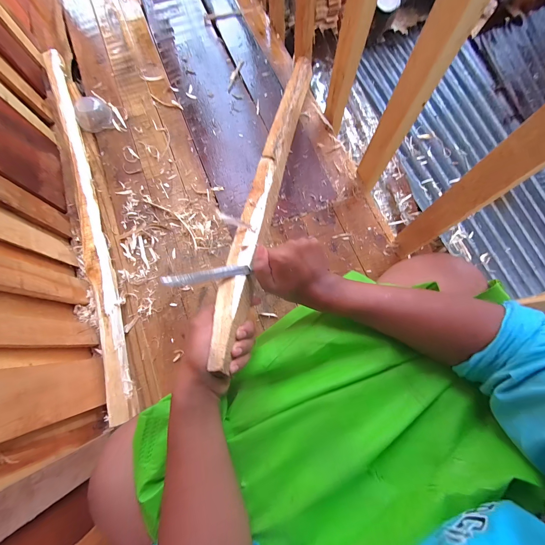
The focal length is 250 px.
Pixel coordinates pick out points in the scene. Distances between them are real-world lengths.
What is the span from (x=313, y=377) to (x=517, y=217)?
4.863 feet

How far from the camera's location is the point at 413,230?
20.53 inches

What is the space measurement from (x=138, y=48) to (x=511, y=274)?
5.730 feet

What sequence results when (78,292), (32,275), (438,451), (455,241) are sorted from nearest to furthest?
(438,451) → (32,275) → (78,292) → (455,241)

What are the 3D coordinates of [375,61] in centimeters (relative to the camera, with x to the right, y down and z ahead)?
(52.7, -108.1, 129.7)

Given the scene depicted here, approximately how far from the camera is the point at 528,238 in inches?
47.60

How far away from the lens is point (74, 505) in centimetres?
36.1

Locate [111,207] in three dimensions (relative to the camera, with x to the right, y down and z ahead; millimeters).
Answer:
(-399, -162, 626)

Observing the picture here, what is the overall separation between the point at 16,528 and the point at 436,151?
1.704 m

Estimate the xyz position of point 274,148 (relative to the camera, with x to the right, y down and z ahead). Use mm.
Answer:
(5, -239, 486)

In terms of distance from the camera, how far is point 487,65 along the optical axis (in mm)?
1311

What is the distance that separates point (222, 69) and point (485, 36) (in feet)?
5.085

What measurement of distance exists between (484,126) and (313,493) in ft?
5.635

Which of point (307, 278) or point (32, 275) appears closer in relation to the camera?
point (307, 278)

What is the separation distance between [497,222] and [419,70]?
3.879ft

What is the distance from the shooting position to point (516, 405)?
0.241m

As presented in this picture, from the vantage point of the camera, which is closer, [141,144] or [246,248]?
[246,248]

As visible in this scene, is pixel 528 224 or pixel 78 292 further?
pixel 528 224

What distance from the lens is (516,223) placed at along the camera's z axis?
1.209 meters

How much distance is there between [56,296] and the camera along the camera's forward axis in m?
0.481

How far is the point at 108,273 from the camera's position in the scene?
550 mm

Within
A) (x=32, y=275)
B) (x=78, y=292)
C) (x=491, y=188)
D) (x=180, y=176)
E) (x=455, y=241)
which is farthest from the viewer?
(x=455, y=241)

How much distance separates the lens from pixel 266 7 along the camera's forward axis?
0.818m
